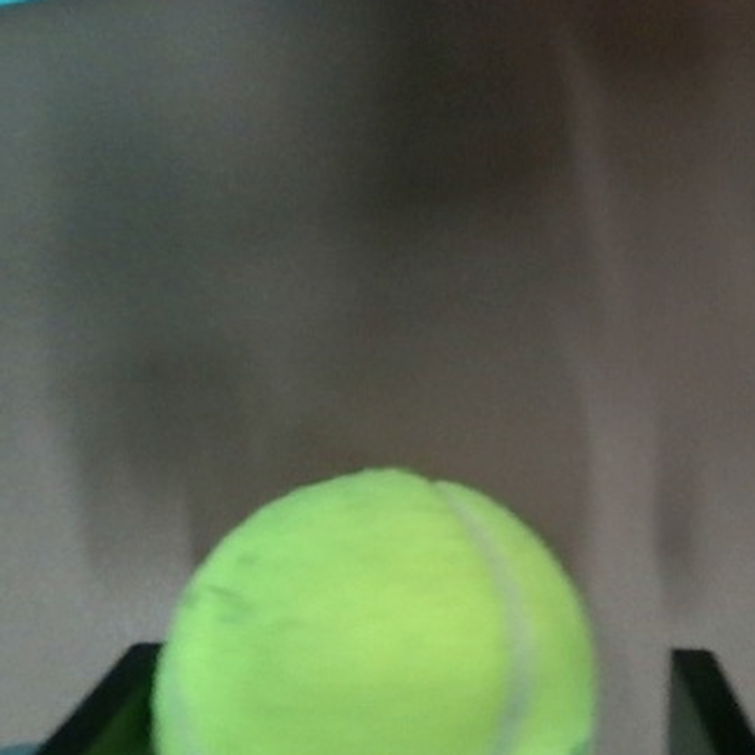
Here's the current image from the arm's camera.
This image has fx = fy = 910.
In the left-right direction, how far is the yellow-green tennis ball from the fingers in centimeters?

Maybe 0.5 cm to the left.

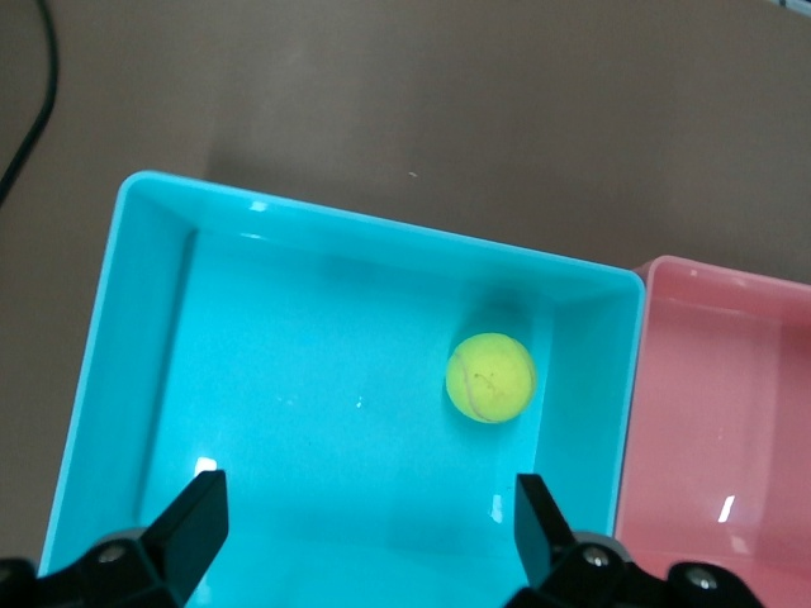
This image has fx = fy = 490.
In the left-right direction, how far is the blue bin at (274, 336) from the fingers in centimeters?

Maybe 8.8 cm to the left.

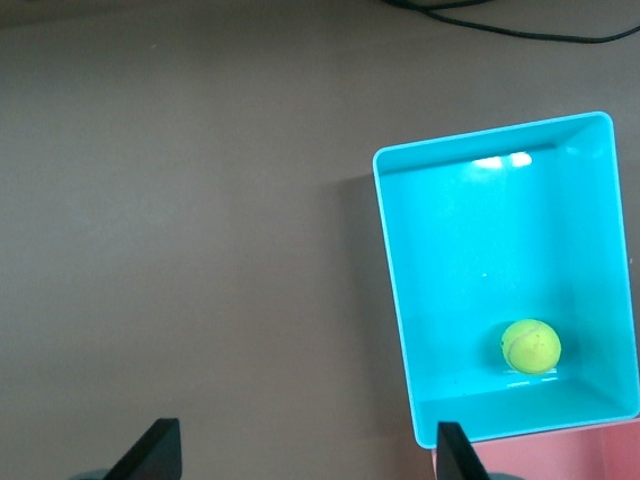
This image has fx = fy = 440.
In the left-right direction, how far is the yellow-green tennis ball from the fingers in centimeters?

Maybe 23.0 cm to the right.

